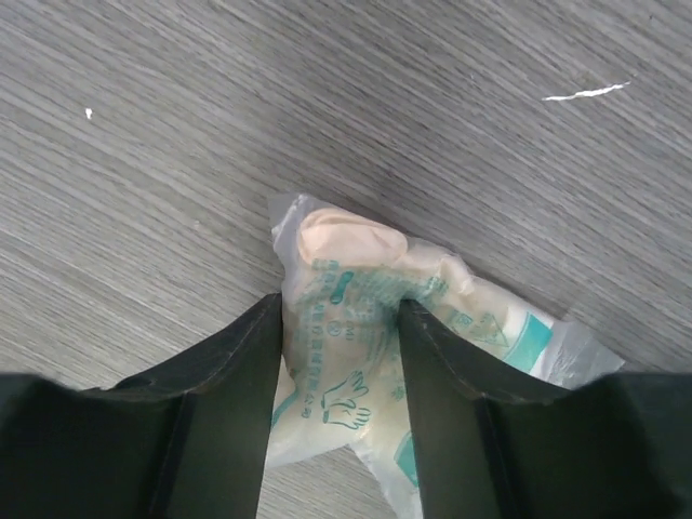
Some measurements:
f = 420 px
From the lens, the plastic packet at column 433, row 288 is about 5.4 in away.
Depth-wise, of point column 193, row 262 and point column 316, row 54, the nearer is point column 316, row 54.
Point column 622, row 131 appears at a camera distance of 5.2 in.
Of point column 561, row 109 and point column 364, row 488, the camera is closer to point column 561, row 109.
From the lens, point column 3, row 143 is about 5.6 in away.
From the lens, point column 413, row 458 is about 5.6 in away.
Measured in 3D, the distance from point column 413, row 458 to the plastic packet at column 433, row 288 is 2.3 in.
